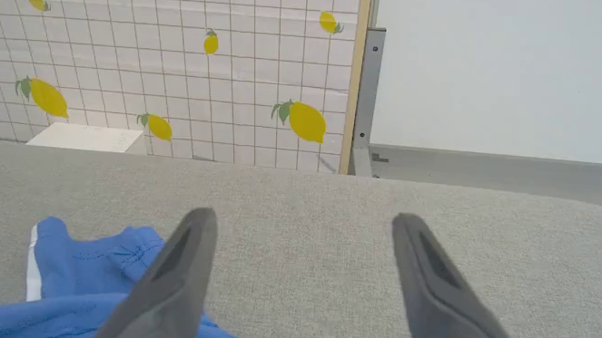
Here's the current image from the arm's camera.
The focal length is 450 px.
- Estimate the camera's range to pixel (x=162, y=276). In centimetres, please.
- About 8.4 centimetres from the camera.
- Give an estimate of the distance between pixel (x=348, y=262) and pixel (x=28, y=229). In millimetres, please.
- About 260 millimetres apart.
